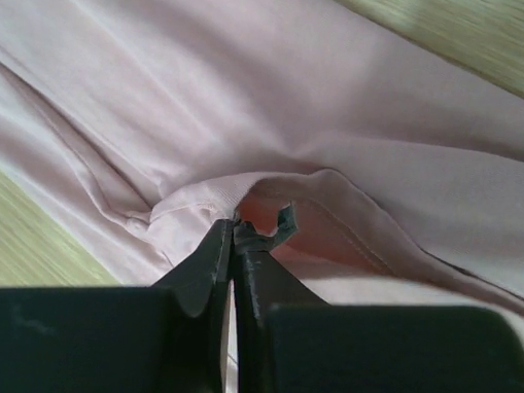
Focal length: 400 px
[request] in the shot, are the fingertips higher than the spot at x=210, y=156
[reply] No.
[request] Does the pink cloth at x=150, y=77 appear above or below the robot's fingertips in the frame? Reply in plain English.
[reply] In the frame, the pink cloth at x=150, y=77 is above the robot's fingertips.
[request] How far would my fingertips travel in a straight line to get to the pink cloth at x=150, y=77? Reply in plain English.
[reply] Around 3.7 in, I'd say.
